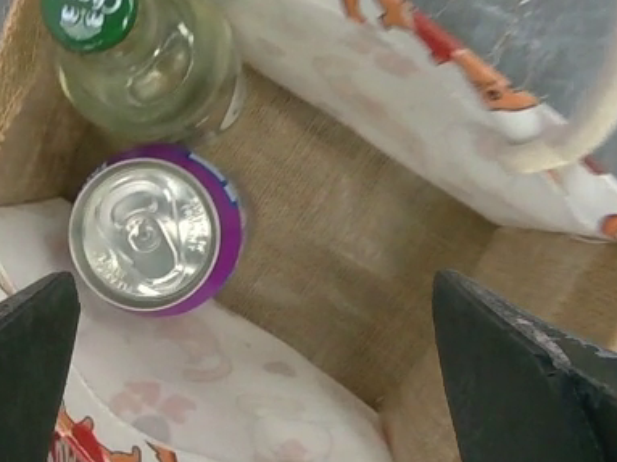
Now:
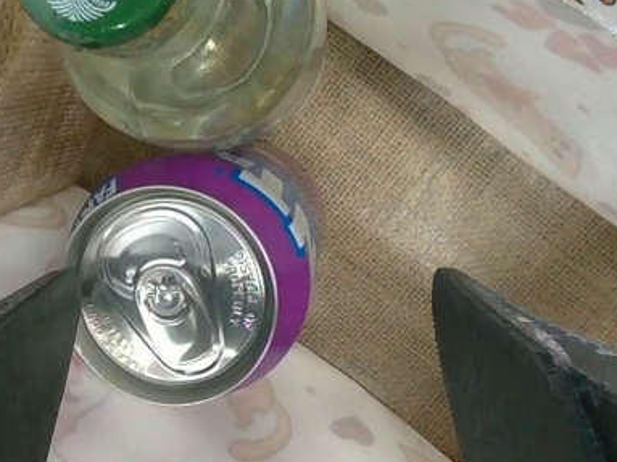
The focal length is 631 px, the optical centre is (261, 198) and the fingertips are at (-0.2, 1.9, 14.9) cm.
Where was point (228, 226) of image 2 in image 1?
[186, 186]
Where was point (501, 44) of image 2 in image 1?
[354, 68]
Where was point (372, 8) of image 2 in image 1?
[276, 52]
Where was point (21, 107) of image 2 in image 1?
[31, 116]
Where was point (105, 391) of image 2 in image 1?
[97, 318]
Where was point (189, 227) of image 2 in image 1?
[159, 187]
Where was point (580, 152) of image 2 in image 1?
[421, 143]
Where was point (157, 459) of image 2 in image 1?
[131, 371]
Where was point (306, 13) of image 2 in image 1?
[217, 49]
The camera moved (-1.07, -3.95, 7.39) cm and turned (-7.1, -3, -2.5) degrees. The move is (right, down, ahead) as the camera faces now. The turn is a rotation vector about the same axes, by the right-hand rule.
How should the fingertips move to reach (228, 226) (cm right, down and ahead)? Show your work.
Match in image 1: (186, 186)
Lens distortion: small
Corrected for the turn = (186, 186) rotated by (7.1, 3, 2.5) degrees = (221, 105)
Parallax in y = 105 - 226 = -121 px
Pixels from centre = 105 - 198 = -93 px
Depth = (focal length × move down - pixels from centre × move ahead) / parallax = (631 × (-3.95) - (-93) × 7.39) / (-121) = (-2492.45 - (-687.27)) / (-121) = -1805.18 / (-121) = 14.9 cm
Right of the camera = (x - centre x) × depth / focal length = (228 - 261) × 14.9 / 631 = -0.8 cm
Down from the camera = (y - centre y) × depth / focal length = (226 - 198) × 14.9 / 631 = 0.7 cm
From the fingertips = (right, down, depth) - fingertips = (-0.8, 0.7, 14.9) - (-0.2, 1.9, 14.9) = (-0.6, -1.2, 0.0) cm
Between the fingers? maybe
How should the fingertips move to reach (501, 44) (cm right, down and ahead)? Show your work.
Match in image 1: (354, 68)
Lens distortion: small
Corrected for the turn = (354, 68) rotated by (7.1, 3, 2.5) degrees = (399, -13)
Parallax in x = 399 - 501 = -102 px
Pixels from centre = 399 - 261 = 138 px
Depth = (focal length × move right - pixels from centre × move ahead) / parallax = (631 × (-1.07) - 138 × 7.39) / (-102) = (-675.17 - 1019.82) / (-102) = -1694.99 / (-102) = 16.6 cm
Right of the camera = (x - centre x) × depth / focal length = (501 - 261) × 16.6 / 631 = 6.3 cm
Down from the camera = (y - centre y) × depth / focal length = (44 - 198) × 16.6 / 631 = -4.1 cm
From the fingertips = (right, down, depth) - fingertips = (6.3, -4.1, 16.6) - (-0.2, 1.9, 14.9) = (6.5, -6.0, 1.7) cm
Between the fingers? no
